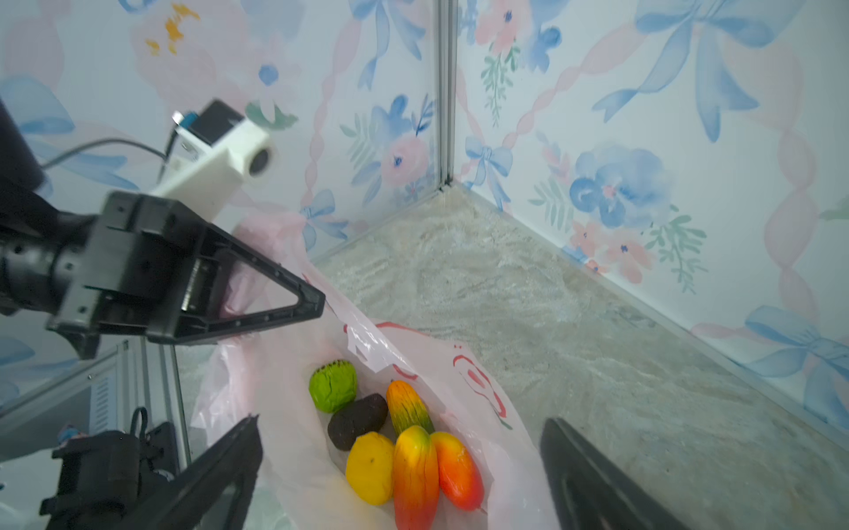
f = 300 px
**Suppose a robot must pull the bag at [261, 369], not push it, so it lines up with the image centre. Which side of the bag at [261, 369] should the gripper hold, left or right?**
Right

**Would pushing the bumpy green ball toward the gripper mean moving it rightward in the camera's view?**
Yes

